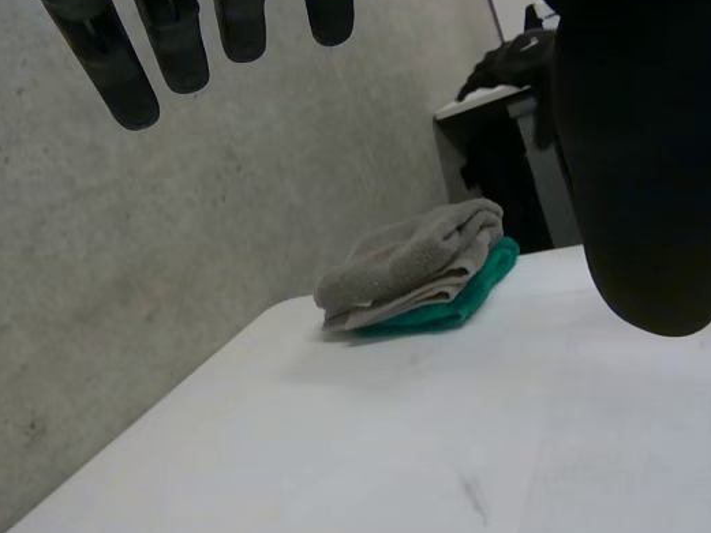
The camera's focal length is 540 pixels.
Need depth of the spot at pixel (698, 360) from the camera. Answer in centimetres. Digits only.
40.3
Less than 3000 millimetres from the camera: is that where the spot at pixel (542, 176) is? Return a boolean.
true
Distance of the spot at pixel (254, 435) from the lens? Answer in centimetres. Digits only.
55.1
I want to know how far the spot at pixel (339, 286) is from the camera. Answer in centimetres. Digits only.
64.2
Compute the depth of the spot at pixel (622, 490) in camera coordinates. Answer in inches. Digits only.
12.9
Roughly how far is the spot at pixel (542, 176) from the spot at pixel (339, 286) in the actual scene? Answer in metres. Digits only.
1.337
